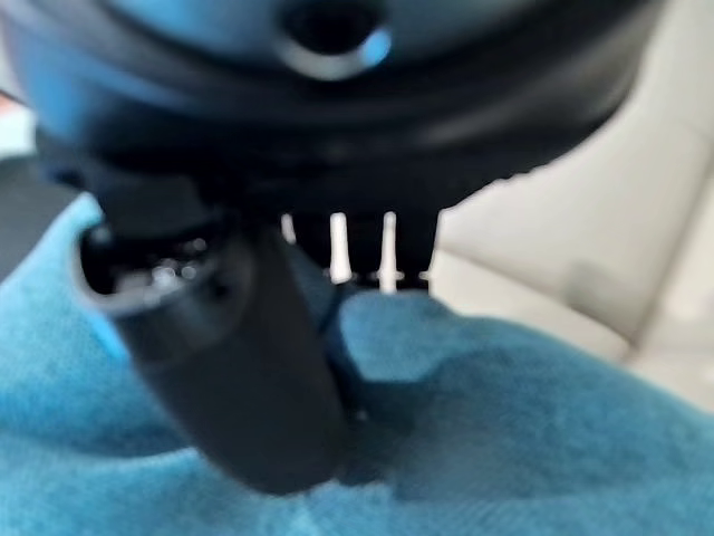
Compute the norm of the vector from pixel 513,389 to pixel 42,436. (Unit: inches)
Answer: Taking depth into account, pixel 513,389 and pixel 42,436 are 5 inches apart.
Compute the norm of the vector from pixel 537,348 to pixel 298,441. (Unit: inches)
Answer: Taking depth into account, pixel 537,348 and pixel 298,441 are 3 inches apart.
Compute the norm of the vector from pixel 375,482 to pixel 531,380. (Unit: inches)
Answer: Taking depth into account, pixel 375,482 and pixel 531,380 are 2 inches apart.
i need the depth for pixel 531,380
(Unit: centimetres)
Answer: Along the camera's viewing axis, pixel 531,380 is 10 centimetres out.
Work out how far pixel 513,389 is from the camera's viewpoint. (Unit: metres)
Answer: The camera is separated from pixel 513,389 by 0.10 metres.
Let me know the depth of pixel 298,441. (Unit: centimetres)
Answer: Pixel 298,441 appears at a camera distance of 9 centimetres.
